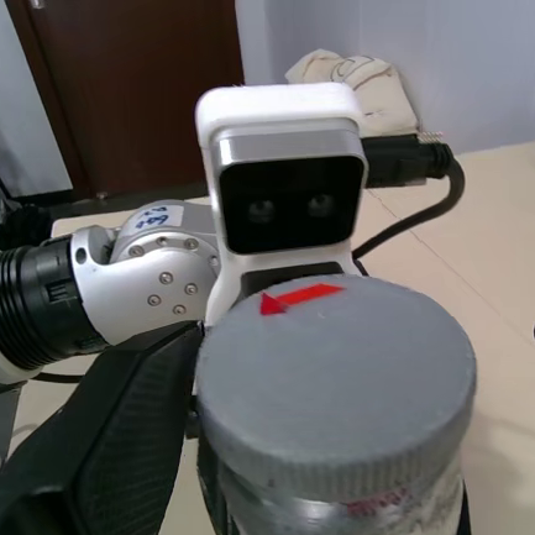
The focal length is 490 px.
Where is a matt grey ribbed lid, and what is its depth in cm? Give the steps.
Pixel: (335, 398)
Edges: (199, 387), (473, 387)
Apparent size = 473 − 199 = 274 px
Actual size ≈ 4.0 cm
Distance = focal length × actual size / apparent size = 490 × 4.0 / 274 = 7.2 cm
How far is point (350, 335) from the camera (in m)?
0.080
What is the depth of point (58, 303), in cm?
19.8
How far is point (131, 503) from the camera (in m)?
0.068
